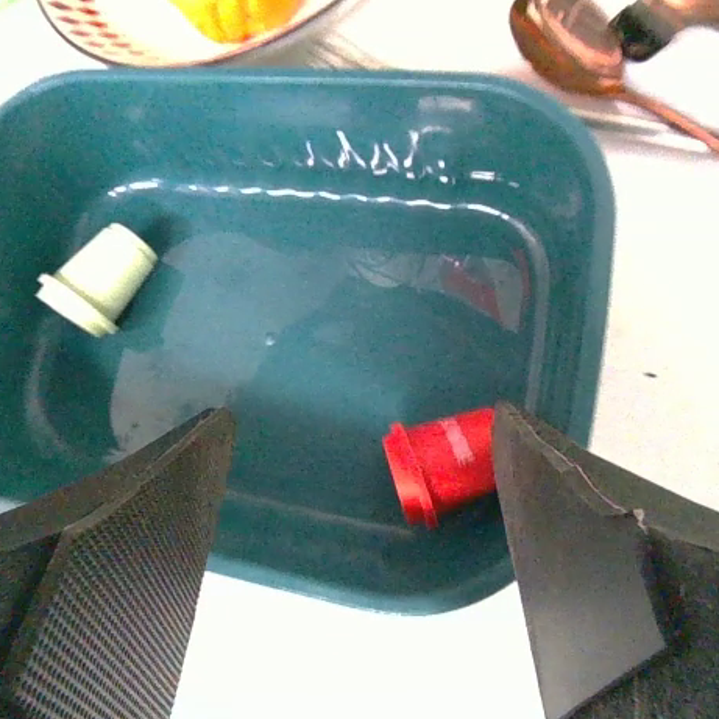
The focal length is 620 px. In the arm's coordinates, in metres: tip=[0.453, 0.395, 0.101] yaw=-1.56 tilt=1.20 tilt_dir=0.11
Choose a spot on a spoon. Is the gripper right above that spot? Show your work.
Spoon: pixel (563, 33)
Spot straight below the gripper: (388, 456)
Offset right in the picture: about 0.072 m
Offset up in the picture: about 0.162 m
Picture right, in the arm's axes = (cos(yaw), sin(yaw)) = (cos(-1.56), sin(-1.56)) = (0.011, -1.000)
Picture up, in the arm's axes = (-sin(yaw), cos(yaw)) = (1.000, 0.011)
Move = offset right * picture right + offset up * picture up = 0.072 * (0.011, -1.000) + 0.162 * (1.000, 0.011) = (0.163, -0.070) m
New position = tip + move = (0.453, 0.395) + (0.163, -0.070) = (0.616, 0.325) m
Length of the move = sqrt(0.163^2 + (-0.070)^2) = 0.177 m
Lined up (within 0.02 m)? 0.177 >= 0.02, so no
